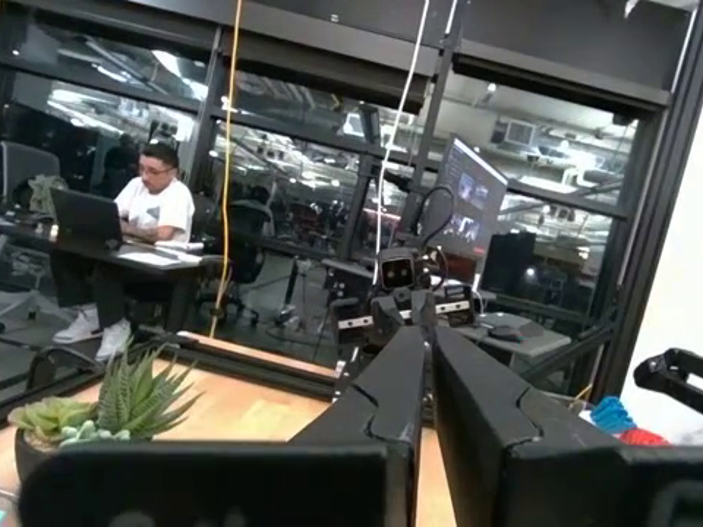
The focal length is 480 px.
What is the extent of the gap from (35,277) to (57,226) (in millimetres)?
1640

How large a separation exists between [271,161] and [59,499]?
3.777m

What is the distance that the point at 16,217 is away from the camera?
2292 mm

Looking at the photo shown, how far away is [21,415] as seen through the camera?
40.8 cm

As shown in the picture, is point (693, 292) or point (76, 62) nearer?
point (693, 292)

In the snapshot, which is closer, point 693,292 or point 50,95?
point 693,292

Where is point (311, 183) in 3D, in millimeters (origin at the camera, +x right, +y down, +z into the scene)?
(-301, -612, 3678)

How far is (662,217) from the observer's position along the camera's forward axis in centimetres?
69.6

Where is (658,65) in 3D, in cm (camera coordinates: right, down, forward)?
(209.9, -135.9, 308.7)

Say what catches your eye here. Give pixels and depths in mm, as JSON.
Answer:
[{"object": "table", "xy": [240, 406], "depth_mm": 686}]

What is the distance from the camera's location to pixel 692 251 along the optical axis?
9.065 feet

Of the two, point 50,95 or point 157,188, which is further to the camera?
point 50,95

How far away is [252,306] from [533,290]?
216.0cm

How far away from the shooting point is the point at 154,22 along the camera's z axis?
3516mm

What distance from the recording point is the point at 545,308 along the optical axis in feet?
11.569

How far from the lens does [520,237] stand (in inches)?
138.31

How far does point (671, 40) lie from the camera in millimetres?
3070

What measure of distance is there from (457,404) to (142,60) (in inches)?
164.88
